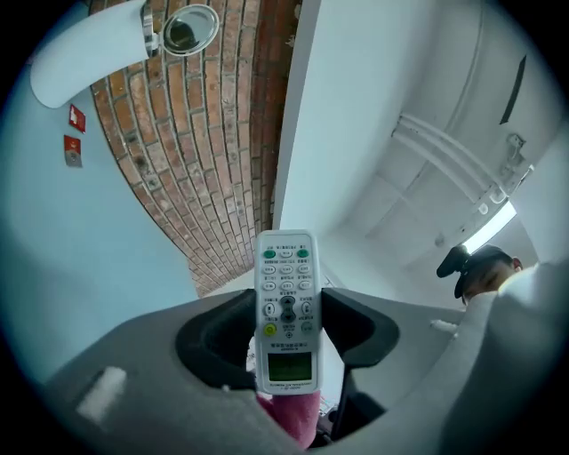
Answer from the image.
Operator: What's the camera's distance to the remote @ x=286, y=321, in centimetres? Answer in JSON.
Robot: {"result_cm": 7.9}
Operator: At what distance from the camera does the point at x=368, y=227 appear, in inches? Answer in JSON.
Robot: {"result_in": 88.4}
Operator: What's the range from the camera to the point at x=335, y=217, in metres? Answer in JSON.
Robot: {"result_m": 1.831}
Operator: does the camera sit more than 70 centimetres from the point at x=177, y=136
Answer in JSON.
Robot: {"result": false}
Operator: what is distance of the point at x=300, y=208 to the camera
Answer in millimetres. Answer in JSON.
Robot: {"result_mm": 989}
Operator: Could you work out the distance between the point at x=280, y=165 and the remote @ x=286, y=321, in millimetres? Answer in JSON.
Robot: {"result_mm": 685}
